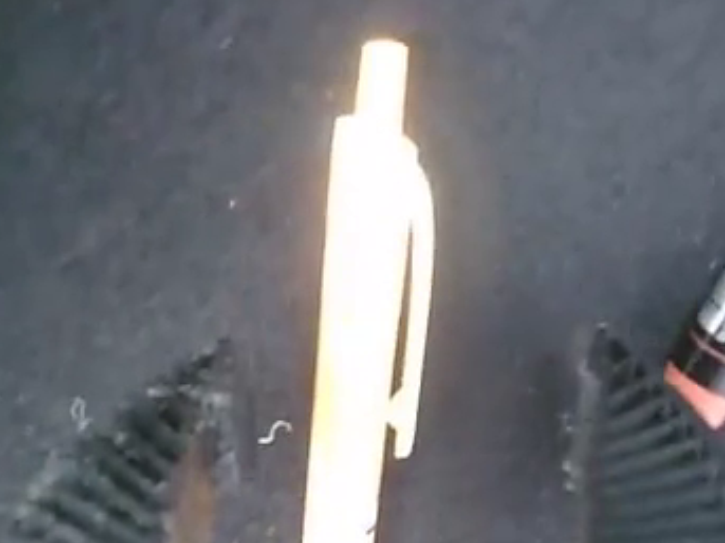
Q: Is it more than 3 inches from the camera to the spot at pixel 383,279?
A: Yep.
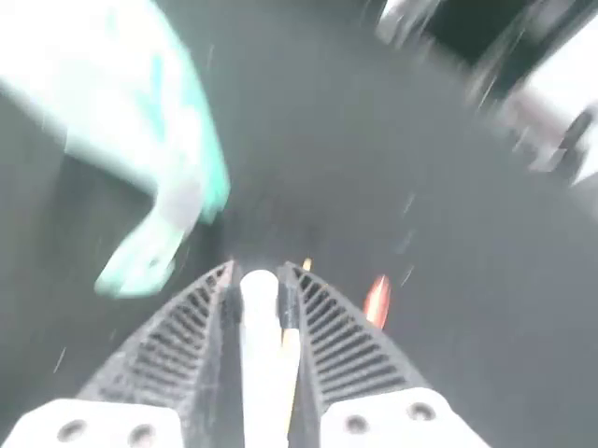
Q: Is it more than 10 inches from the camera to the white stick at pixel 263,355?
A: Nope.
